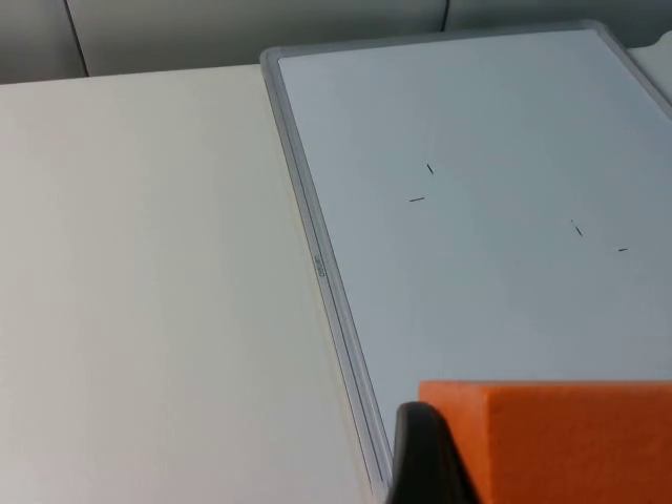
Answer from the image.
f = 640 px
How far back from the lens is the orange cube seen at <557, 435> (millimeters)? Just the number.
90
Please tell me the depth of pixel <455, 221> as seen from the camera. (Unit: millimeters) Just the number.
534
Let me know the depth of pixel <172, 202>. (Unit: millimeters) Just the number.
540
